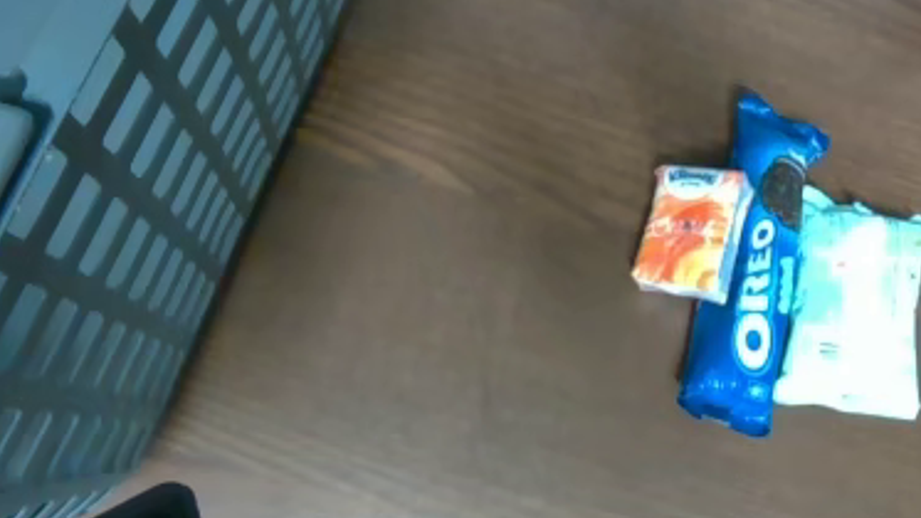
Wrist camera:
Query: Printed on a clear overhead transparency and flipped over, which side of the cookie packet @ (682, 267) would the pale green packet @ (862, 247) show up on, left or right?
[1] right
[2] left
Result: 2
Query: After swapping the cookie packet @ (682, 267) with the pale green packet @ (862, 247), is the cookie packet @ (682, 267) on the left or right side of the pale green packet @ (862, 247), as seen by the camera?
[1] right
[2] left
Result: 1
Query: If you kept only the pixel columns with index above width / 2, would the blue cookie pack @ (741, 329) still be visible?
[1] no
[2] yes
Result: 2
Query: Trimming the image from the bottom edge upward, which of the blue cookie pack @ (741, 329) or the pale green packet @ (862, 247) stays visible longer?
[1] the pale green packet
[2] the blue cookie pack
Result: 1
